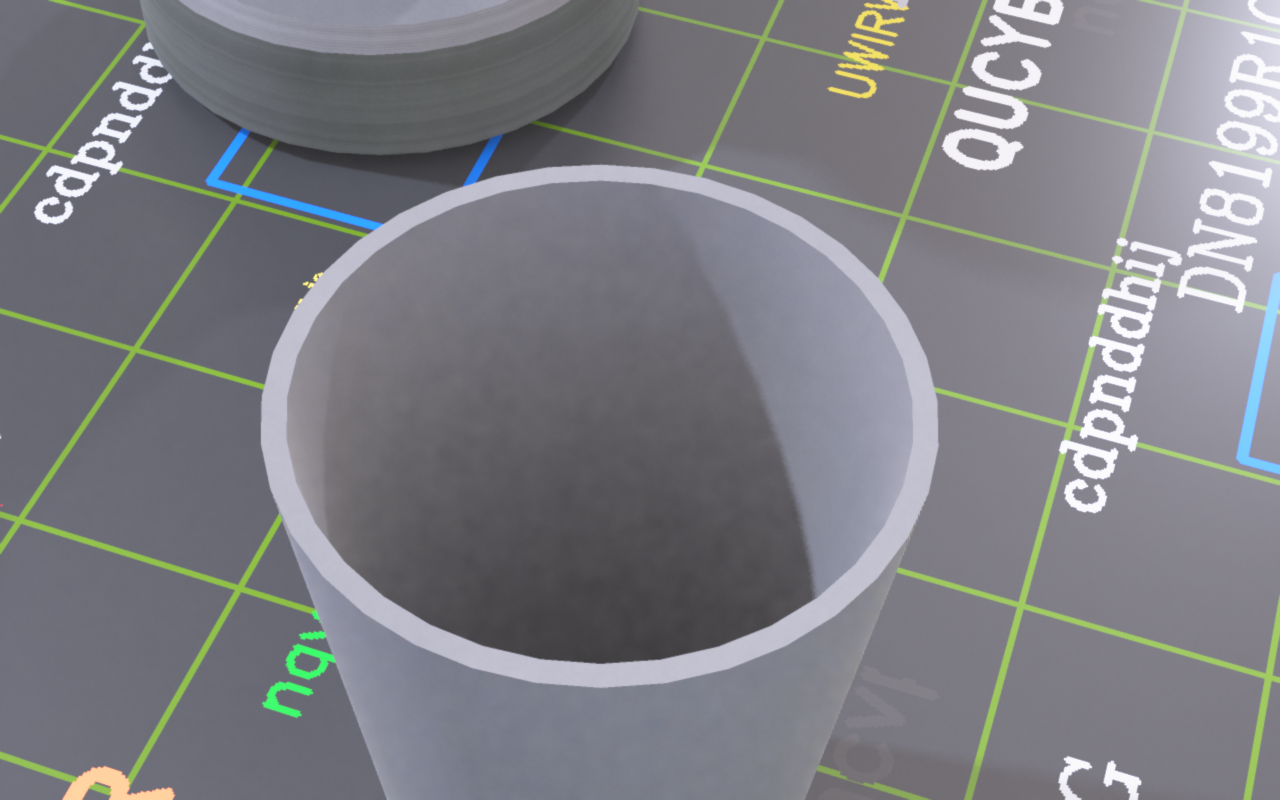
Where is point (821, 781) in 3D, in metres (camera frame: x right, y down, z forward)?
(0.030, 0.063, 0.345)

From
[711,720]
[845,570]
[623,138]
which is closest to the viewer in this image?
[711,720]

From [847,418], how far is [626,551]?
2.40 inches

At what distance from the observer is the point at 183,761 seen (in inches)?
13.55

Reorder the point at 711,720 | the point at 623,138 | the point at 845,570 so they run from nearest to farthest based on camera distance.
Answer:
1. the point at 711,720
2. the point at 845,570
3. the point at 623,138

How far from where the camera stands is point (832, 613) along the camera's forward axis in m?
0.230

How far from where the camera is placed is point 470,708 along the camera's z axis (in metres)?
0.234

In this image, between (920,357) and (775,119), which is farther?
(775,119)

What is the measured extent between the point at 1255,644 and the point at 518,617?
0.132 metres

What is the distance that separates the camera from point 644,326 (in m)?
0.290

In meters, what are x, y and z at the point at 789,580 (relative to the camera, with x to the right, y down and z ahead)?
(0.022, 0.026, 0.302)

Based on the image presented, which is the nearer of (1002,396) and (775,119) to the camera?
(1002,396)

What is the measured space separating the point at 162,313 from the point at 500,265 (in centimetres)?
14.9

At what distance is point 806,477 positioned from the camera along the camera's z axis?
0.947 feet

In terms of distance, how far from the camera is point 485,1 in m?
0.417

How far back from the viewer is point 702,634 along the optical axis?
32.9cm

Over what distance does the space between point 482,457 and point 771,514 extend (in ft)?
0.140

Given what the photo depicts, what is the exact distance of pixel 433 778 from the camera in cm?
25.8

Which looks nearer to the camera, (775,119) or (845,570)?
(845,570)

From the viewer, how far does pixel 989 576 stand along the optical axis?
372 millimetres

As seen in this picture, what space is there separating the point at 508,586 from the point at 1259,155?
0.212 metres

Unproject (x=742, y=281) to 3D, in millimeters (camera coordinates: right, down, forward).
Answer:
(14, -16, 278)

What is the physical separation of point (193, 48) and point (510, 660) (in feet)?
0.790
